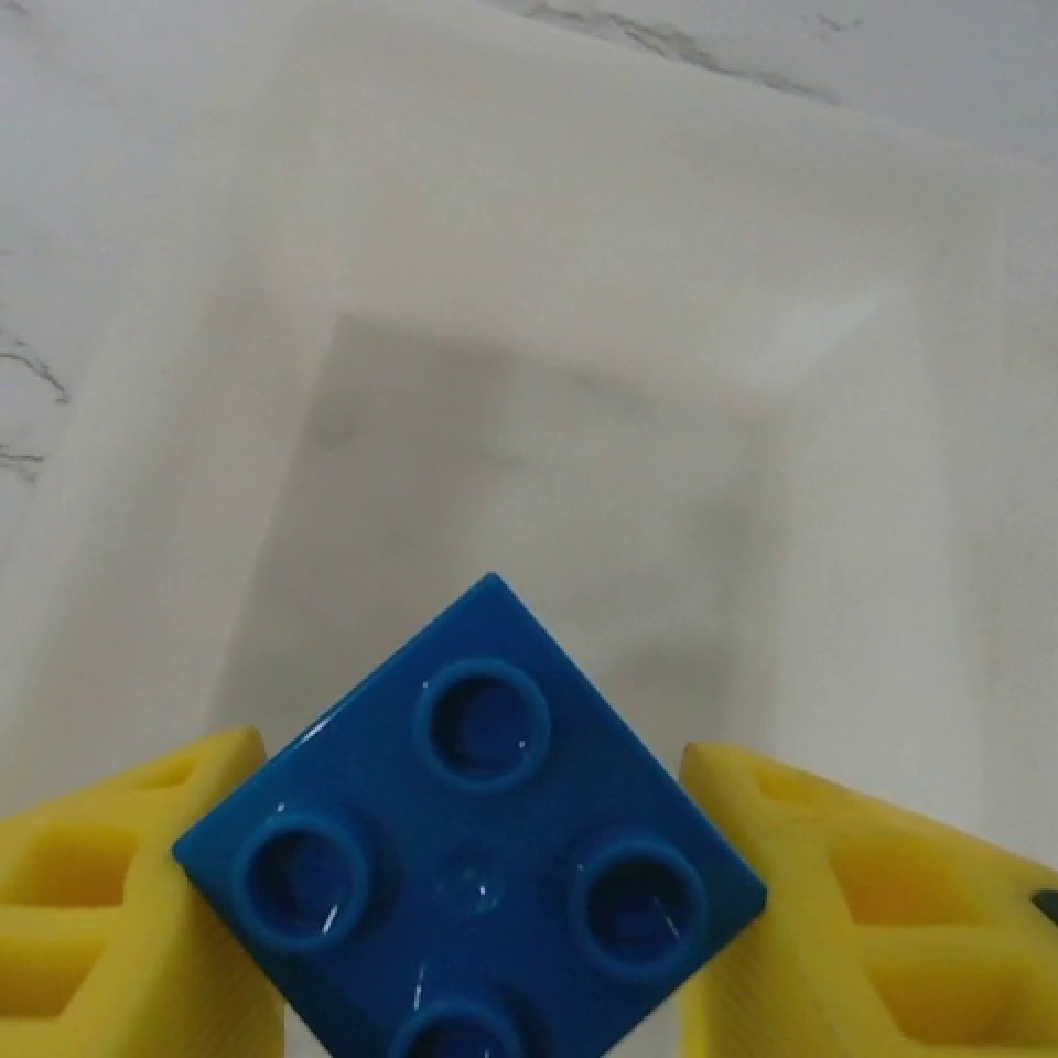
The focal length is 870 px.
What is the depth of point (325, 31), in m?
0.119
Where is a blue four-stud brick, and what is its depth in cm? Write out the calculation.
Pixel: (472, 838)
Opposite edges: (304, 1021), (634, 736)
Size in pixels = √((634 - 304)² + (1021 - 736)²) = 436 px
Physical size ≈ 3.2 cm
Distance = focal length × physical size / size in pixels = 870 × 3.2 / 436 = 6.4 cm
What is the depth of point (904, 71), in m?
0.234
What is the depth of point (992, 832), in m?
0.096
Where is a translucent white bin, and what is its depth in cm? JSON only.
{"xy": [190, 375], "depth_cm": 10.7}
